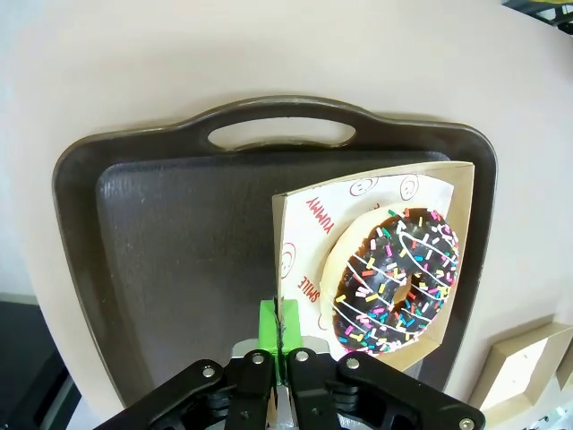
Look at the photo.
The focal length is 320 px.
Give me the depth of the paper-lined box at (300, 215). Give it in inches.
5.6 inches

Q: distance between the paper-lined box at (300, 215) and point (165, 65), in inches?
5.0 inches

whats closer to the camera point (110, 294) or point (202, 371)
point (202, 371)

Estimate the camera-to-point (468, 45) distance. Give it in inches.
7.3 inches

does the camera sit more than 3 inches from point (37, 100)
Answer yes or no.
yes

